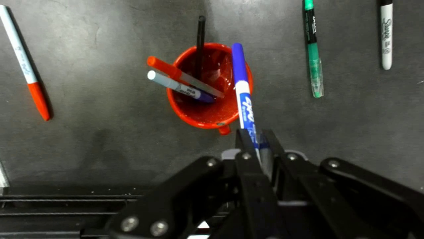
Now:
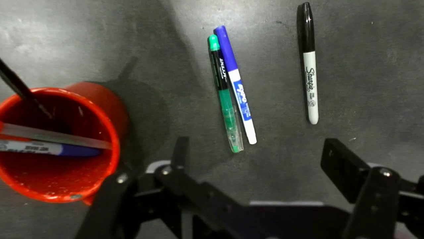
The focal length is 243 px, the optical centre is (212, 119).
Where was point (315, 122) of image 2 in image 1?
[388, 68]
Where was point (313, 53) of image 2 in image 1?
[391, 5]
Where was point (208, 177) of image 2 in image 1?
[293, 120]
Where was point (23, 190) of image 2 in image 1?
[188, 120]
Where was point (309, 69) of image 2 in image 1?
[386, 20]
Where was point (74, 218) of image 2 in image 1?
[191, 154]
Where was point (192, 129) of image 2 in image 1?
[283, 79]
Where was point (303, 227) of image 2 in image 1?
on the gripper
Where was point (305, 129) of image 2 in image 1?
[378, 75]
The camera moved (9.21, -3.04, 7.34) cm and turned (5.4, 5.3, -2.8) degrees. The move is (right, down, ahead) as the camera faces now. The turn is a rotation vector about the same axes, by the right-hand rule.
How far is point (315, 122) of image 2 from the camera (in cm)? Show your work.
In image 1: (388, 68)
Lens distortion: small
Corrected for the turn = (388, 68) rotated by (-5.4, -5.3, 2.8) degrees = (355, 101)
Disparity in x = 355 - 315 = 40 px
Pixels from centre = 355 - 212 = 143 px
Depth = (focal length · move right - pixels from centre · move ahead) / disparity = (243 · 9.21 - 143 · 7.34) / 40 = (2238.03 - 1049.62) / 40 = 1188.41 / 40 = 29.7 cm
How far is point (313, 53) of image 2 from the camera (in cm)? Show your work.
In image 1: (391, 5)
Lens distortion: small
Corrected for the turn = (391, 5) rotated by (-5.4, -5.3, 2.8) degrees = (357, 45)
Disparity in x = 357 - 313 = 44 px
Pixels from centre = 357 - 212 = 145 px
Depth = (focal length · move right - pixels from centre · move ahead) / disparity = (243 · 9.21 - 145 · 7.34) / 44 = (2238.03 - 1064.3) / 44 = 1173.73 / 44 = 26.7 cm
